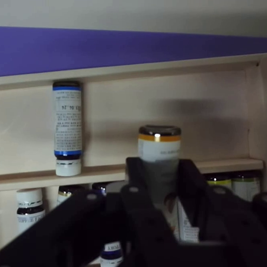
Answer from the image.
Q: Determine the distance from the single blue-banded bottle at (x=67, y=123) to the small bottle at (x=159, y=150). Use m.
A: Around 0.101 m.
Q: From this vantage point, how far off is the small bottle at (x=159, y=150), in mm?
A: Around 161 mm.
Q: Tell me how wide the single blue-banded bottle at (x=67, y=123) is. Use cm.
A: Around 2.2 cm.
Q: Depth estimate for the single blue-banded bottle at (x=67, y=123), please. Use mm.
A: Around 239 mm.
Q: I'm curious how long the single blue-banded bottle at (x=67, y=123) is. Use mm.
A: Around 78 mm.
